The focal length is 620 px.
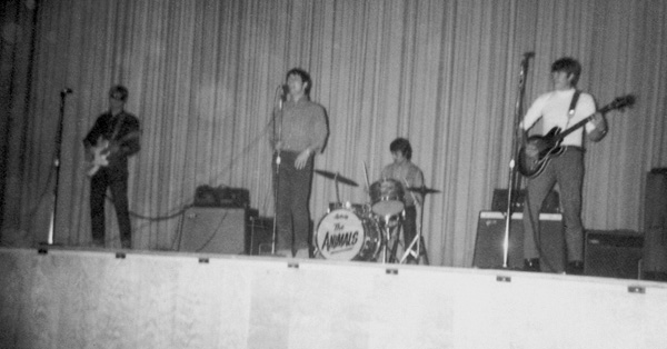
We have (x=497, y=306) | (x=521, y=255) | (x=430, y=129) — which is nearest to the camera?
(x=497, y=306)

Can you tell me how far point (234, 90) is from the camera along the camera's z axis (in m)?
7.23

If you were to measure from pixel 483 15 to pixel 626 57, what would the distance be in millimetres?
1445

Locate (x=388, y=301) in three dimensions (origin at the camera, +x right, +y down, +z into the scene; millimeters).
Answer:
(274, 634, 3100)

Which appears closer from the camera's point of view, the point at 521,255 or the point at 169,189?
the point at 521,255

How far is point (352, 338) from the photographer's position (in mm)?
3117

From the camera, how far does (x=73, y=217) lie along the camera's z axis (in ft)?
25.0

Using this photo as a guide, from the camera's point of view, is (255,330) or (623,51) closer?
(255,330)

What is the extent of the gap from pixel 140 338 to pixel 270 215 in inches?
141

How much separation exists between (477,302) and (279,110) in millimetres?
2776

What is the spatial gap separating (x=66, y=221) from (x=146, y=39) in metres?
2.43

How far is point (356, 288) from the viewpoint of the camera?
3145mm

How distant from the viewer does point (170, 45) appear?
24.5ft

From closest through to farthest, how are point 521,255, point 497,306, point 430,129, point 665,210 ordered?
point 497,306
point 665,210
point 521,255
point 430,129

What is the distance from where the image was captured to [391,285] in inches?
122

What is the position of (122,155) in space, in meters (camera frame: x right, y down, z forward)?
(-1.89, -0.17, 5.57)

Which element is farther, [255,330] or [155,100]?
[155,100]

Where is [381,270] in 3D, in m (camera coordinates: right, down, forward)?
(0.24, 0.48, 3.13)

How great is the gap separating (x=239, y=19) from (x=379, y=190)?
10.1 feet

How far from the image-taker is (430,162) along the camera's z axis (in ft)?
21.5

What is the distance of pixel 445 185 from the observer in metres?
6.48

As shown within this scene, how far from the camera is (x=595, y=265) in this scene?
5.00m

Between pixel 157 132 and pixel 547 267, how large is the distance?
479cm
